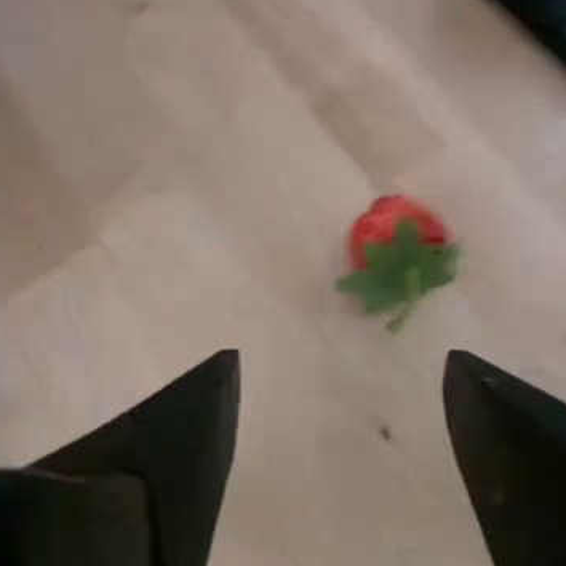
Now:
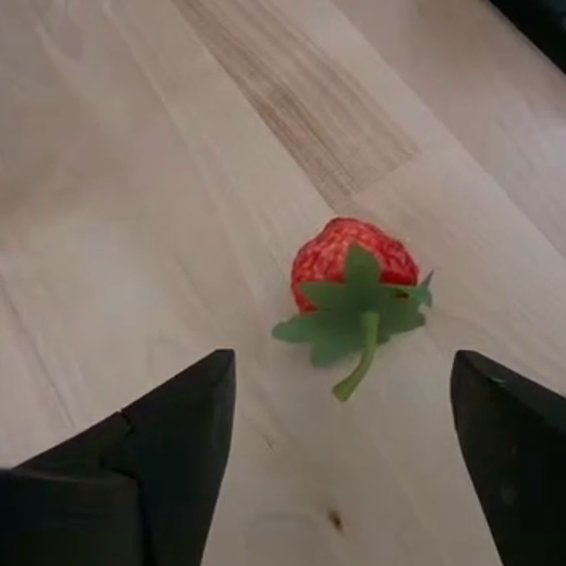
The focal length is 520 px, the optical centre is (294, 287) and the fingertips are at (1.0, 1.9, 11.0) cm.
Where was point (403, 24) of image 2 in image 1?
[433, 35]
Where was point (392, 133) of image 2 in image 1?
[427, 127]
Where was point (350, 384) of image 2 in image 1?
[395, 326]
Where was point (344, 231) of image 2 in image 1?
[391, 205]
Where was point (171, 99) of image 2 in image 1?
[242, 103]
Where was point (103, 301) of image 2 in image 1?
[191, 266]
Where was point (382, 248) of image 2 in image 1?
[423, 219]
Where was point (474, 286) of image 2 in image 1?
[495, 251]
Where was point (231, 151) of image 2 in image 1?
[292, 143]
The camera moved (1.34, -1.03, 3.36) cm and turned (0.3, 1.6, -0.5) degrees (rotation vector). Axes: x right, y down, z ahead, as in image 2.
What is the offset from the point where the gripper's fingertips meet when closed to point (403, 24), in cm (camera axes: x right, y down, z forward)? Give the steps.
Same point in image 1: (433, 35)
Lens distortion: small
Without the rotation = (433, 35) rotated by (-0.3, -1.6, 0.5) degrees = (419, 41)
Shift in y = 41 - 24 = 17 px
Pixels from centre = 41 - 287 = -246 px
Depth = (focal length × move down - pixels from centre × move ahead) / shift = (520 × (-1.03) - (-246) × 3.36) / 17 = (-535.6 - (-826.56)) / 17 = 290.96 / 17 = 17.1 cm
Right of the camera = (x - centre x) × depth / focal length = (403 - 294) × 17.1 / 520 = 3.6 cm
Down from the camera = (y - centre y) × depth / focal length = (24 - 287) × 17.1 / 520 = -8.6 cm
From the fingertips = (right, down, depth) - fingertips = (3.6, -8.6, 17.1) - (1.0, 1.9, 11.0) = (2.6, -10.5, 6.1) cm
Between the fingers? no
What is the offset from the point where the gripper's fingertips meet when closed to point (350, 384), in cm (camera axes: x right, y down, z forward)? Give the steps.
Same point in image 1: (395, 326)
Lens distortion: small
Without the rotation = (395, 326) rotated by (-0.3, -1.6, 0.5) degrees = (380, 329)
Shift in y = 329 - 384 = -55 px
Pixels from centre = 329 - 287 = 42 px
Depth = (focal length × move down - pixels from centre × move ahead) / shift = (520 × (-1.03) - 42 × 3.36) / (-55) = (-535.6 - 141.12) / (-55) = -676.72 / (-55) = 12.3 cm
Right of the camera = (x - centre x) × depth / focal length = (350 - 294) × 12.3 / 520 = 1.3 cm
Down from the camera = (y - centre y) × depth / focal length = (384 - 287) × 12.3 / 520 = 2.3 cm
From the fingertips = (right, down, depth) - fingertips = (1.3, 2.3, 12.3) - (1.0, 1.9, 11.0) = (0.3, 0.4, 1.3) cm
Between the fingers? maybe
